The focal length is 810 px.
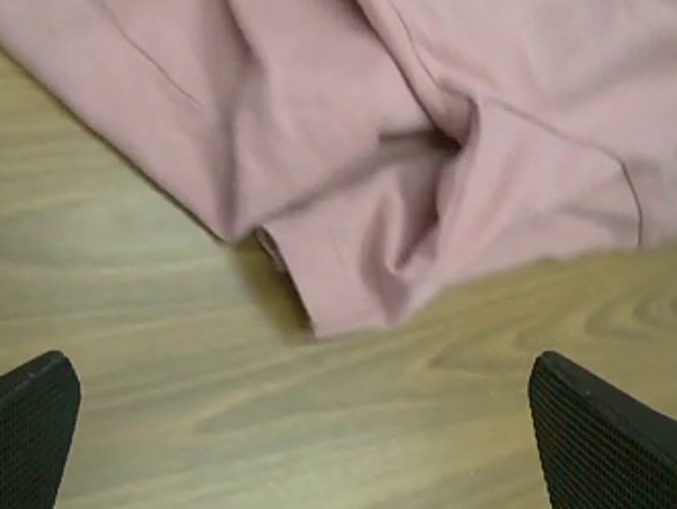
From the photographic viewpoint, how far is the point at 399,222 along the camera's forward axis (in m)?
0.28

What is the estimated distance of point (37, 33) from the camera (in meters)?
0.24

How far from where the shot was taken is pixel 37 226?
0.23 m

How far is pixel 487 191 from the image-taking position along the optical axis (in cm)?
29.4

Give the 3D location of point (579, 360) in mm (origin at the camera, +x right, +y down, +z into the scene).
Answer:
(107, 47, 356)

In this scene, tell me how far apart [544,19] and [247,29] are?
0.13 metres

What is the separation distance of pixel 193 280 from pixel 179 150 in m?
0.04

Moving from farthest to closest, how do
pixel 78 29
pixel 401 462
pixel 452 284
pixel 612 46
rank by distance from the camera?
pixel 612 46 → pixel 452 284 → pixel 401 462 → pixel 78 29

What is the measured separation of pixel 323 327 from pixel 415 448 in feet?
0.22

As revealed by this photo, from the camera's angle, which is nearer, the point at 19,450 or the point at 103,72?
the point at 19,450

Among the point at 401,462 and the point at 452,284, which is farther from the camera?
the point at 452,284

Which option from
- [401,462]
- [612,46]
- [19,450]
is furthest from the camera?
[612,46]

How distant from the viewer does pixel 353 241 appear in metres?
0.28

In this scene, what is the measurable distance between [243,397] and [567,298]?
163 millimetres

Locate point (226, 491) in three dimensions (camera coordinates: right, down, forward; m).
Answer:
(-0.036, 0.077, 0.259)

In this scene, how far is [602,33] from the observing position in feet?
1.13

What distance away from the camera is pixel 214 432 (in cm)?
25.9

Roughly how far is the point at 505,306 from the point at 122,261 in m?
0.16

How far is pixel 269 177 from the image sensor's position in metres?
0.27

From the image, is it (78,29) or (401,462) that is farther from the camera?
(401,462)

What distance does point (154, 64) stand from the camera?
0.26 metres

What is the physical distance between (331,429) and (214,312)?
6.0cm

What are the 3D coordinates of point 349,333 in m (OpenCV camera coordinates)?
(0.004, 0.029, 0.292)
